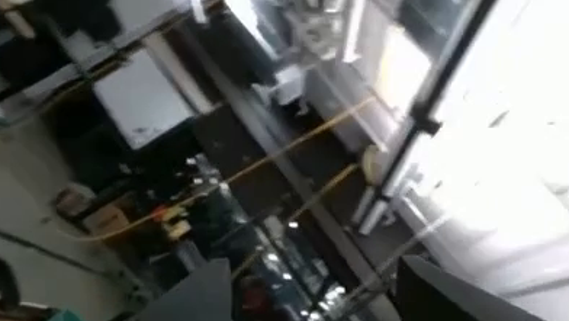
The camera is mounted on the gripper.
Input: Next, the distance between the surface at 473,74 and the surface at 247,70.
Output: 342.1 cm
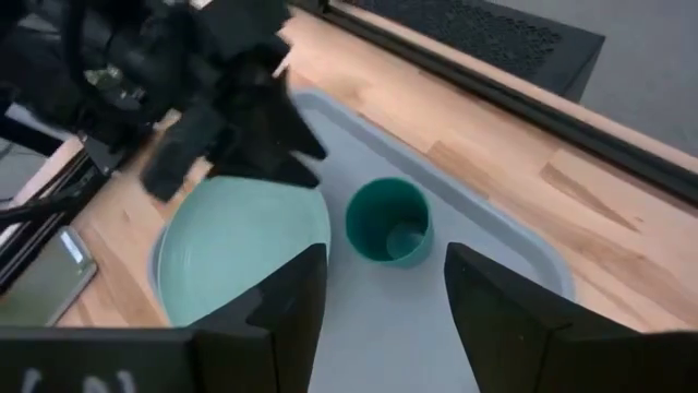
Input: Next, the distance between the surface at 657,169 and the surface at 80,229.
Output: 81.2 cm
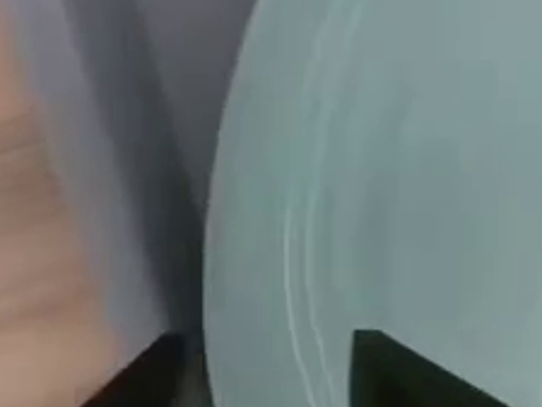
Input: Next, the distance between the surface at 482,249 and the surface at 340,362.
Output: 3.3 cm
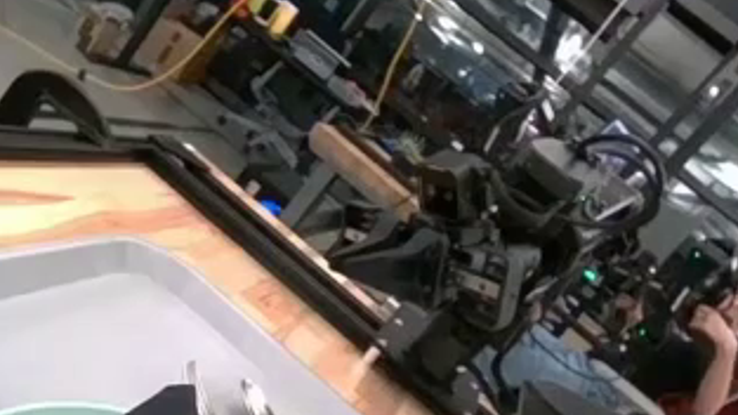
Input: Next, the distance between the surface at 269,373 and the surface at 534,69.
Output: 466.2 cm
